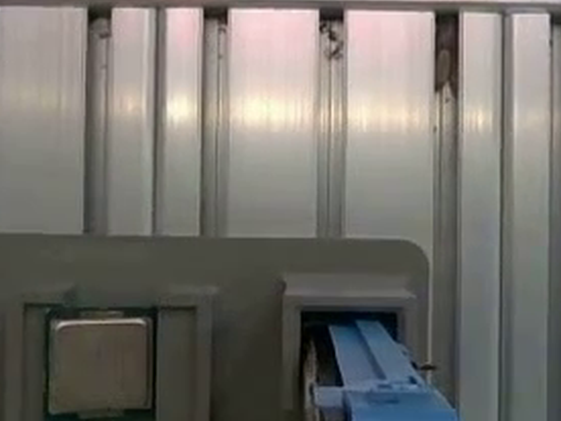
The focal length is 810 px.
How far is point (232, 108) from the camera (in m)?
0.278
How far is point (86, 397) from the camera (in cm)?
25.5
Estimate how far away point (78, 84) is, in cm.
27.7
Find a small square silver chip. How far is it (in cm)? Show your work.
Position in the image: (98, 352)
Edge pixels: (47, 365), (149, 365)
Size in the image = 149 - 47 = 102 px
Physical size ≈ 3.1 cm
Depth = focal length × physical size / size in the image = 810 × 3.1 / 102 = 24.6 cm
